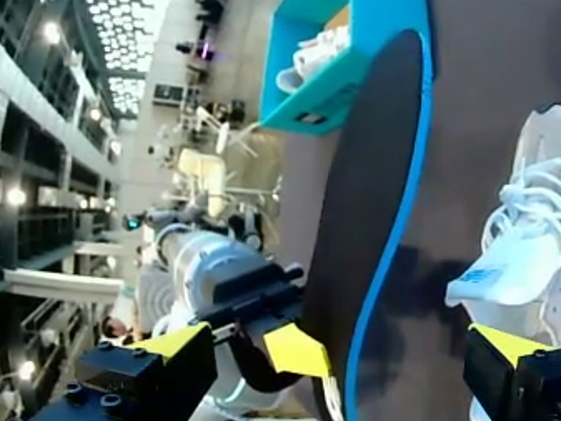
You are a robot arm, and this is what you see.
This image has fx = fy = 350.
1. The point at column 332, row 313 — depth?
6.7 in
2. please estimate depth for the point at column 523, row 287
6.4 in
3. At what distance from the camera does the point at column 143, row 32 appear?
245.1 in
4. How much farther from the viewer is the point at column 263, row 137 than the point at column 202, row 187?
31.9 in
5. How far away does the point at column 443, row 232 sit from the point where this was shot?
16.1 in
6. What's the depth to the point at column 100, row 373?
2.9 in
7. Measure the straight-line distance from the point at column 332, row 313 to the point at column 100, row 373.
4.7 in
